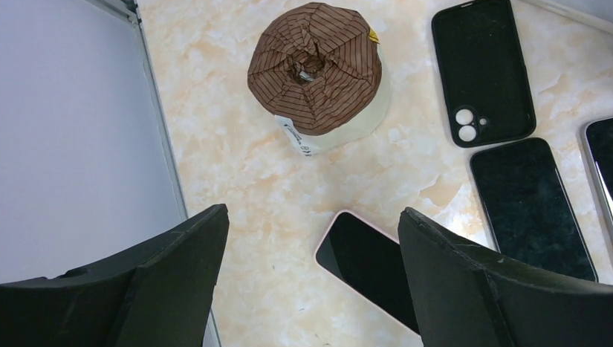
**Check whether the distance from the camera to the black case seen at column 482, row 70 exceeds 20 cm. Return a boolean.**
True

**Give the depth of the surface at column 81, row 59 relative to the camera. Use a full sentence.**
The distance from the camera to the surface at column 81, row 59 is 45.3 cm.

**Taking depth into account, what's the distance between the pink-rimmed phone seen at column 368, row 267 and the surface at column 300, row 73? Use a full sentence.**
The pink-rimmed phone seen at column 368, row 267 and the surface at column 300, row 73 are 21.6 cm apart.

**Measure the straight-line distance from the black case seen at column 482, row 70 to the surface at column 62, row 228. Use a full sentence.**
Taking depth into account, the black case seen at column 482, row 70 and the surface at column 62, row 228 are 48.2 cm apart.

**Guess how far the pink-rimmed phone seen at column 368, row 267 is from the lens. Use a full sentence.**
The picture puts the pink-rimmed phone seen at column 368, row 267 at a depth of 35.2 cm.

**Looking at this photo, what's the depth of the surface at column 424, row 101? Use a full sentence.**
The picture puts the surface at column 424, row 101 at a depth of 35.2 cm.

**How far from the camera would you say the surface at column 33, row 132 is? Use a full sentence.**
Looking through the camera, the surface at column 33, row 132 is about 36.3 cm away.

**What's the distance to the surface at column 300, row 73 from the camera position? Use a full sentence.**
In this image, the depth of the surface at column 300, row 73 is roughly 30.1 cm.

